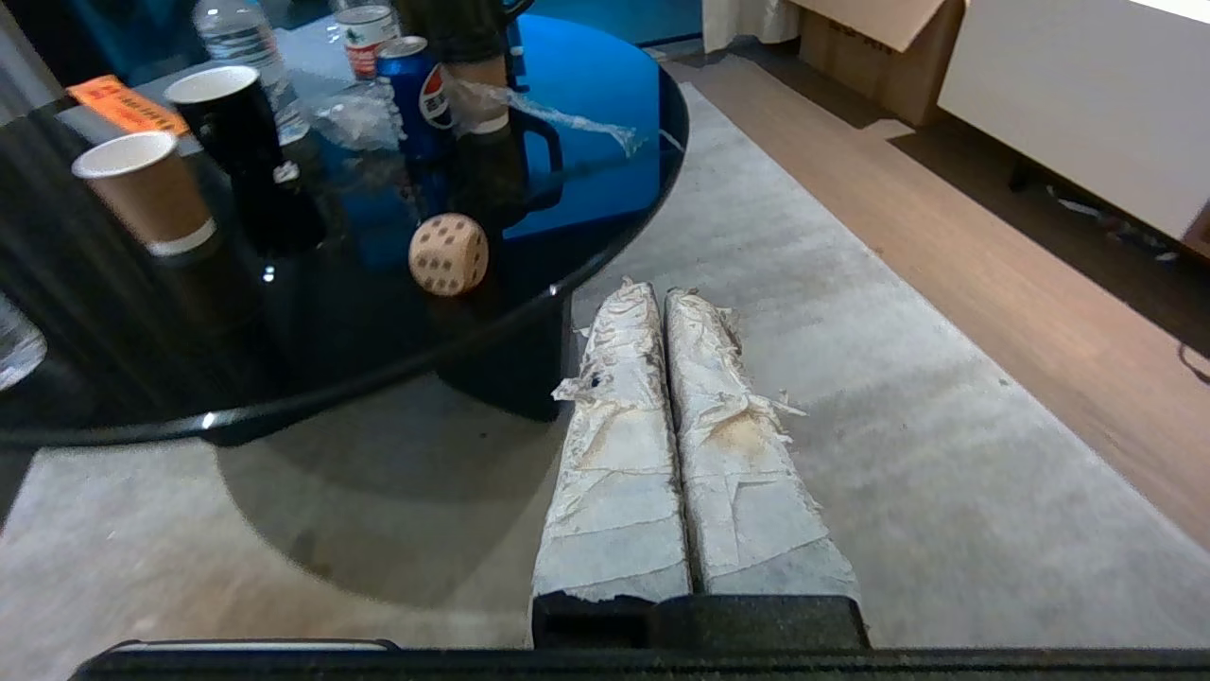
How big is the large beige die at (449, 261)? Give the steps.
True span: about 6.9 cm
Endpoints: (449, 214), (449, 295)
Span in the image = 295 - 214 = 81 px
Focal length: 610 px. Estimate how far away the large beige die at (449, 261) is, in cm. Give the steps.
Distance from the camera = focal length * true span / span in the image = 610 * 6.9 / 81 = 52.0 cm
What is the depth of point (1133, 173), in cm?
106.5
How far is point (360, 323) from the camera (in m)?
0.51
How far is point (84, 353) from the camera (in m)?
0.50
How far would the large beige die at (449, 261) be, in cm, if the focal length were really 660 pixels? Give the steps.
Distance from the camera = focal length * true span / span in the image = 660 * 6.9 / 81 = 56.2 cm
